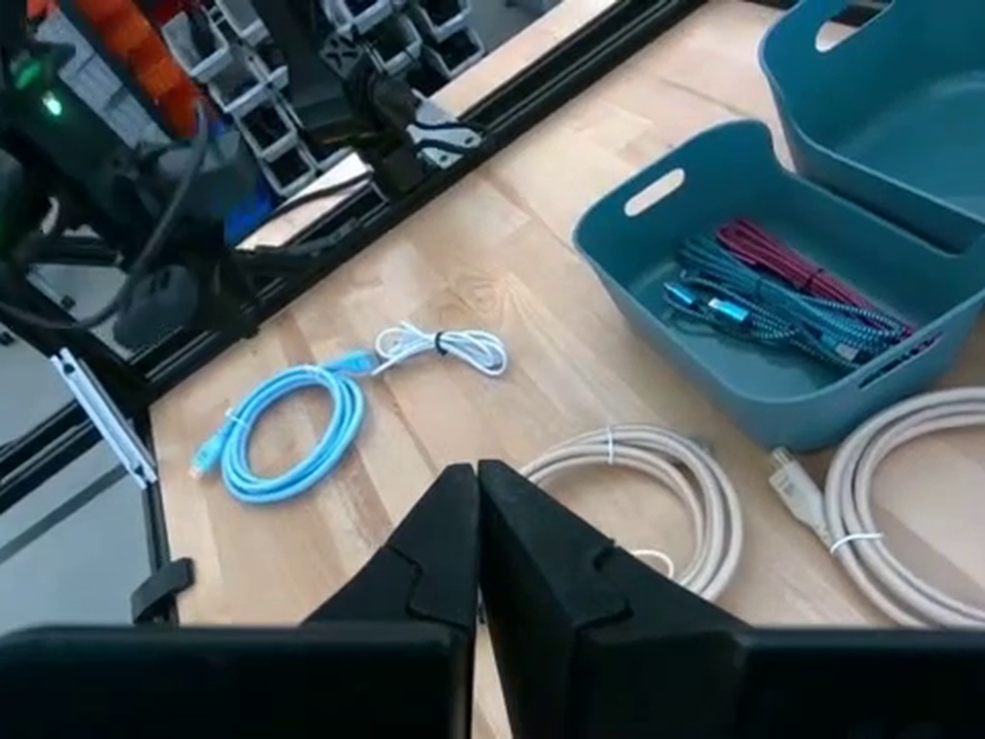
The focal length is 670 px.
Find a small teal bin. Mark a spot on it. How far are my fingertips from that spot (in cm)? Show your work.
Where the fingertips would meet: pixel (472, 487), depth ≈ 10.9 cm
Small teal bin: pixel (795, 401), depth ≈ 31.2 cm
Forward = object depth − fingertip depth = 31.2 − 10.9 = 20.3 cm
Right of the fingertips ≈ 17.3 cm
Down from the fingertips ≈ -0.6 cm
Straight-line distance = √(forward² + right² + down²) = √(20.3² + 17.3² + (-0.6)²) = 26.7 cm
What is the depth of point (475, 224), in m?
0.635
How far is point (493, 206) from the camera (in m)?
0.639
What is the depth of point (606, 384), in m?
0.458
